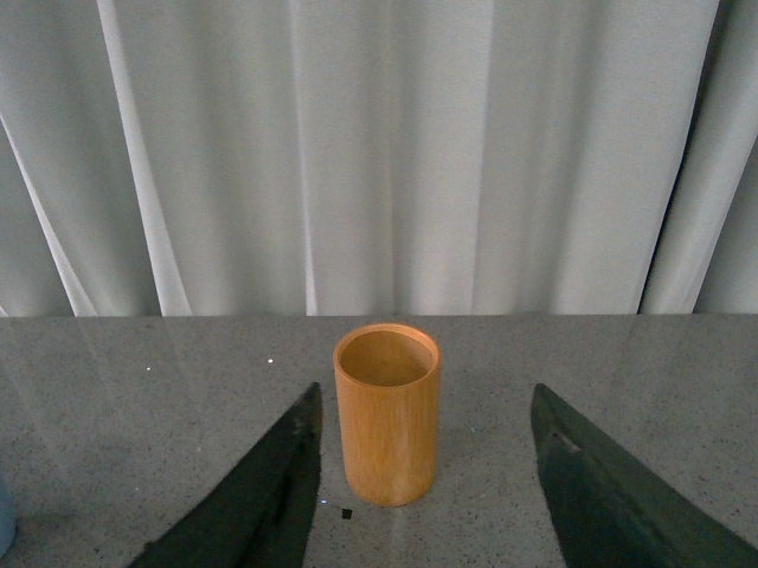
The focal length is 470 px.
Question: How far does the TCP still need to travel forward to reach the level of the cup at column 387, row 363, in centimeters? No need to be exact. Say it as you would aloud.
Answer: Twenty-five centimetres

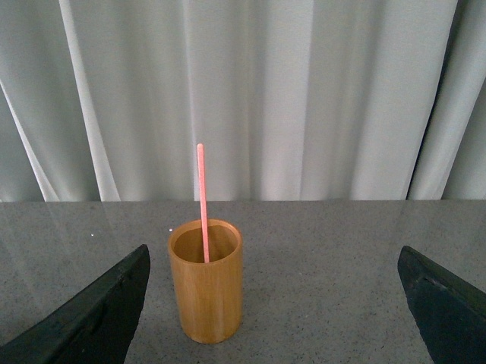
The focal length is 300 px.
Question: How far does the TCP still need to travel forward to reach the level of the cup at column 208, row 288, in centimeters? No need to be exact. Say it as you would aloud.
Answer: Fifteen centimetres

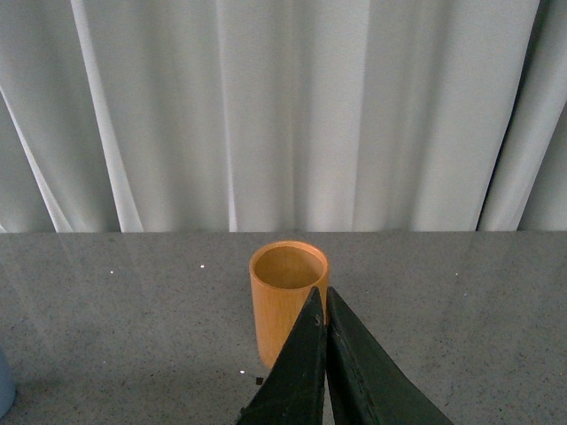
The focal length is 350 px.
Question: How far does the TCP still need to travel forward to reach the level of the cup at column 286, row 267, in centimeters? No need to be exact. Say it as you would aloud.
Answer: Twenty-five centimetres

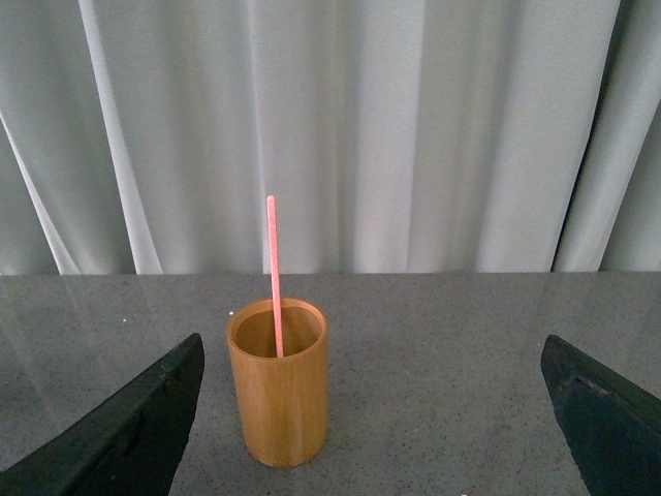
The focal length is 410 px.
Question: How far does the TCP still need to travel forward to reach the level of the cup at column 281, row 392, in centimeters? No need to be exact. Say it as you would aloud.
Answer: Fifteen centimetres

